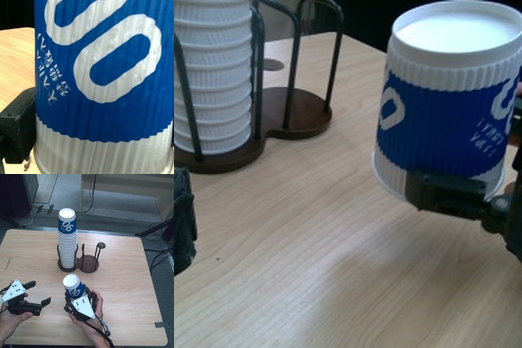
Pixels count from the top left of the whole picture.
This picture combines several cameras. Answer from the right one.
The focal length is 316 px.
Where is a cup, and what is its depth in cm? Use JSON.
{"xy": [448, 93], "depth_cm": 15.1}
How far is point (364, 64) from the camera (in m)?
0.566
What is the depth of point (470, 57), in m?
0.143
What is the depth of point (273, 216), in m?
0.265
